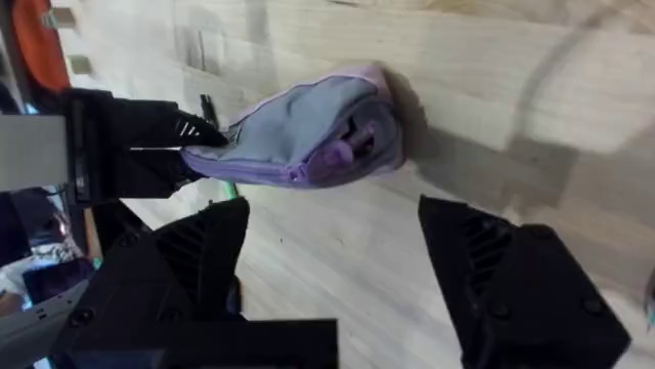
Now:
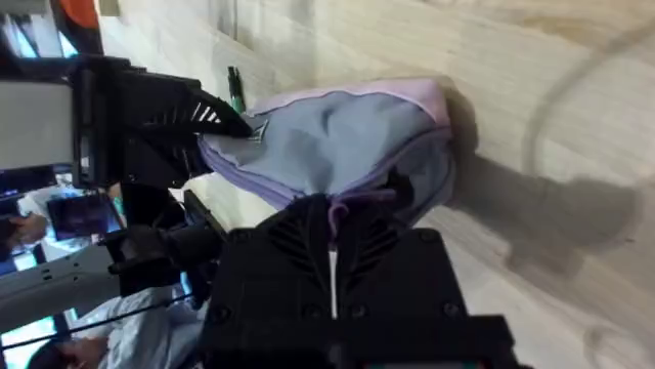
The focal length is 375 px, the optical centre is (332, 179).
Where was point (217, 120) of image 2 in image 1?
[196, 133]
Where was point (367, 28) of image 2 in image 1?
[314, 36]
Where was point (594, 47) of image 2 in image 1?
[479, 16]
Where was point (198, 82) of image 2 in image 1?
[175, 104]
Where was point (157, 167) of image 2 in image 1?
[145, 181]
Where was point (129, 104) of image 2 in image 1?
[115, 126]
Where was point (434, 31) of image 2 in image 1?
[365, 28]
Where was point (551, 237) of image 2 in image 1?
[482, 173]
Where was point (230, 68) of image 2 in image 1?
[202, 96]
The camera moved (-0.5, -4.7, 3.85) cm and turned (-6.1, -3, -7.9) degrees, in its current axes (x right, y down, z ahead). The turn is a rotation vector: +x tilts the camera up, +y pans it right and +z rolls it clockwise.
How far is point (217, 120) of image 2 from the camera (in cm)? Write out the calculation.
Match in image 1: (196, 133)
Lens distortion: small
Corrected for the turn = (196, 133) rotated by (6.1, 3, 7.9) degrees = (225, 76)
Shift in y = 76 - 120 = -44 px
Pixels from centre = 76 - 179 = -103 px
Depth = (focal length * move down - pixels from centre * move ahead) / shift = (375 * (-4.7) - (-103) * 3.85) / (-44) = (-1762.5 - (-396.55)) / (-44) = -1365.95 / (-44) = 31.0 cm
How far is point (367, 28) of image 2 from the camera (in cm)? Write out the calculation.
Match in image 1: (314, 36)
Lens distortion: small
Corrected for the turn = (314, 36) rotated by (6.1, 3, 7.9) degrees = (357, -12)
Shift in y = -12 - 28 = -40 px
Pixels from centre = -12 - 179 = -191 px
Depth = (focal length * move down - pixels from centre * move ahead) / shift = (375 * (-4.7) - (-191) * 3.85) / (-40) = (-1762.5 - (-735.35)) / (-40) = -1027.15 / (-40) = 25.7 cm
